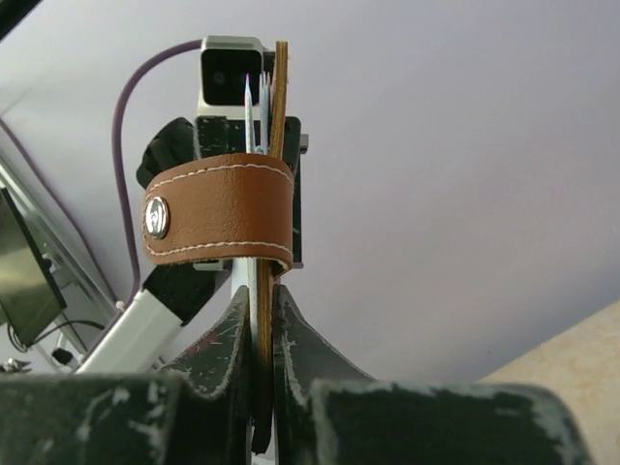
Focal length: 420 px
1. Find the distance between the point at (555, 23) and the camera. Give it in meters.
0.63
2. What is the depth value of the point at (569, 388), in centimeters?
57
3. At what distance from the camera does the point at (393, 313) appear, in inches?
29
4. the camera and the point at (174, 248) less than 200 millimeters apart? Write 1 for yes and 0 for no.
1
